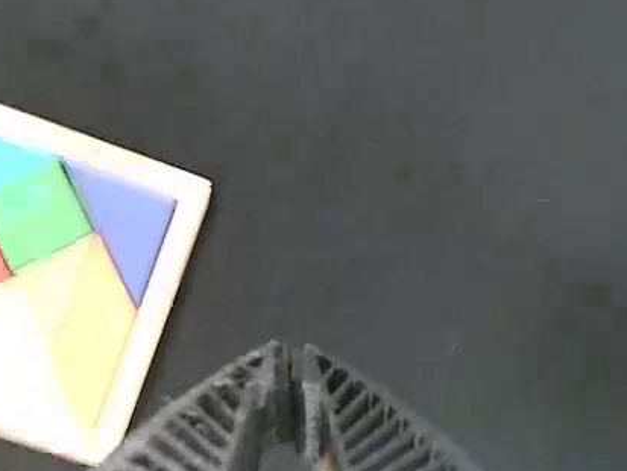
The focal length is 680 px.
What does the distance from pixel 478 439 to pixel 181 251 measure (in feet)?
0.498

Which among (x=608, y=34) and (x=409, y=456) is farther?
(x=608, y=34)

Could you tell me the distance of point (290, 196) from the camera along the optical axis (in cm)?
29.6

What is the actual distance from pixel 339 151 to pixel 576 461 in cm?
17.3

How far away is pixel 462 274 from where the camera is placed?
29.8cm

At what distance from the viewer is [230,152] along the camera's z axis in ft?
0.970

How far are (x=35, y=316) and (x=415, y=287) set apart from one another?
0.156 metres

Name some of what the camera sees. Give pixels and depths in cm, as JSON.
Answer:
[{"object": "tray", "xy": [70, 146], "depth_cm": 29.0}]

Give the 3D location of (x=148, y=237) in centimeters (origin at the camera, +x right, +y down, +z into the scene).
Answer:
(-6.8, 0.1, 28.8)

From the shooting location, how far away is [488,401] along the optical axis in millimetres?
293

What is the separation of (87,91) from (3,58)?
3.5 centimetres

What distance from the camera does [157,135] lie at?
0.294 metres

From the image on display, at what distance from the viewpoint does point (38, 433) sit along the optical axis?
0.278 meters

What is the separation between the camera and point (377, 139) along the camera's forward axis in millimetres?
301

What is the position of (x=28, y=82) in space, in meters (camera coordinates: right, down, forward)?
(-0.115, -0.061, 0.293)

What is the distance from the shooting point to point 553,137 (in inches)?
12.08

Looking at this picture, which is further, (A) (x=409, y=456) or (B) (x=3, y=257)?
(B) (x=3, y=257)

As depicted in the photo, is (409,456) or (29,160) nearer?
(409,456)
